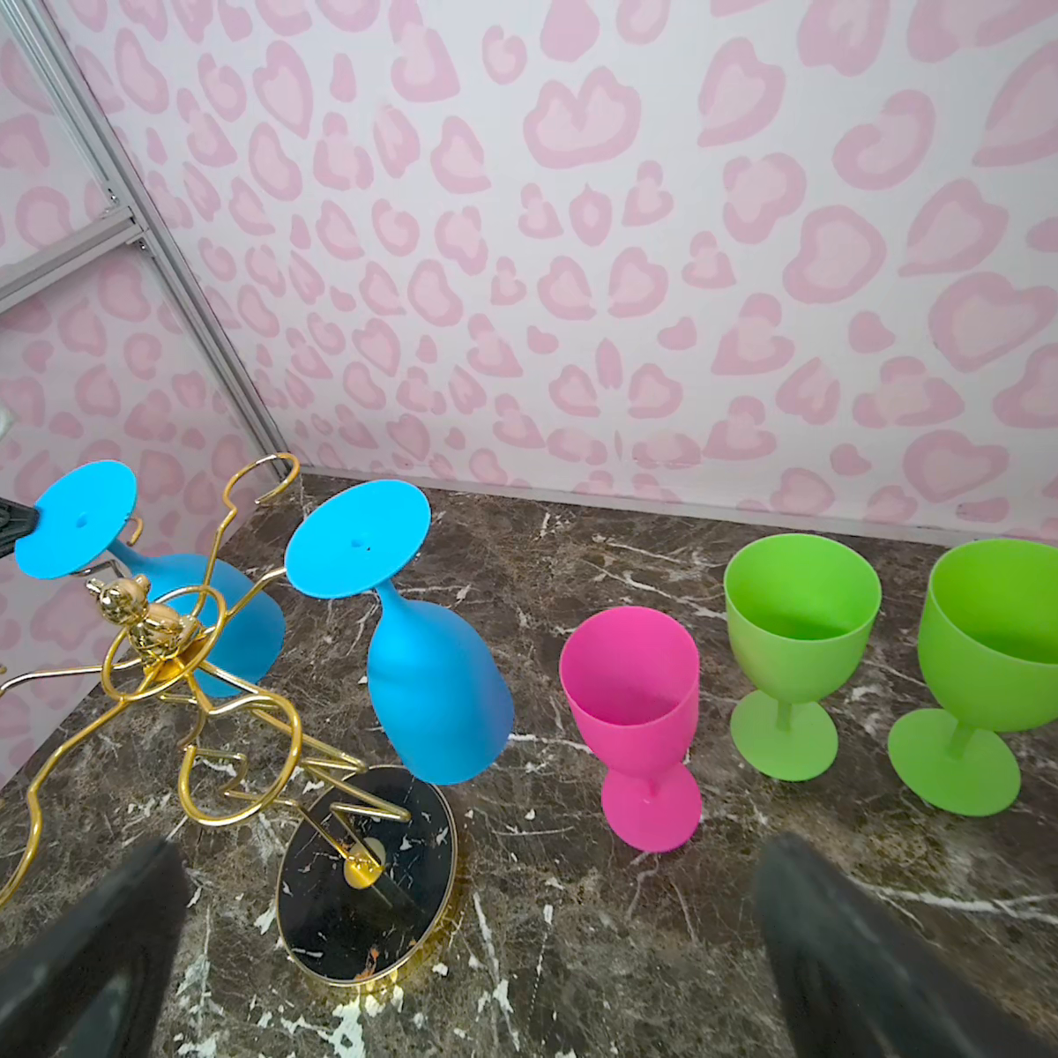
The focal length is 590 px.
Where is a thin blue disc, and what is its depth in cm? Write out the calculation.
Pixel: (356, 541)
Endpoints: (289, 578), (426, 500)
Apparent size = sqrt((426 - 289)**2 + (578 - 500)**2) = 158 px
Real size ~ 7.6 cm
Depth = focal length * real size / apparent size = 590 * 7.6 / 158 = 28.4 cm
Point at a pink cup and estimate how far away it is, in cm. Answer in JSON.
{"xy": [632, 655], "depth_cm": 39.7}
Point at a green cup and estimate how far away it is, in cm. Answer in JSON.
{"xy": [802, 589], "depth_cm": 40.0}
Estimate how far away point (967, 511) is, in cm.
55.2
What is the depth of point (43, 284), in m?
0.689
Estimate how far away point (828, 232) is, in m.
0.465
